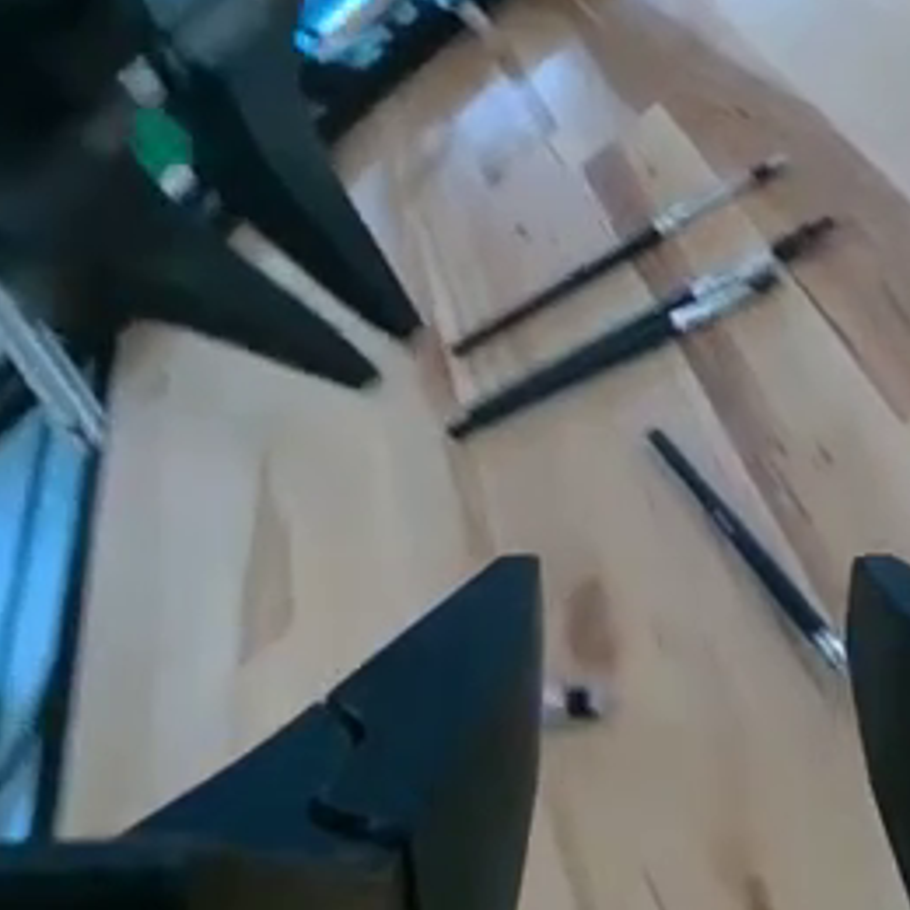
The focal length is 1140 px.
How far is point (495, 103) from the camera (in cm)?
58.4
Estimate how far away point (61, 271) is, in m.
0.222
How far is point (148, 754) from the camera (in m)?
0.441
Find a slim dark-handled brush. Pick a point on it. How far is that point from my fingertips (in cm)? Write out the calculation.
Where the fingertips would meet: pixel (716, 598), depth ≈ 10.9 cm
Slim dark-handled brush: pixel (743, 281), depth ≈ 38.6 cm
Forward = object depth - fingertip depth = 38.6 - 10.9 = 27.7 cm
Right of the fingertips ≈ 3.6 cm
Down from the fingertips ≈ -6.0 cm
Total distance = sqrt(forward^2 + right^2 + down^2) = sqrt(27.7^2 + 3.6^2 + (-6.0)^2) = 28.6 cm
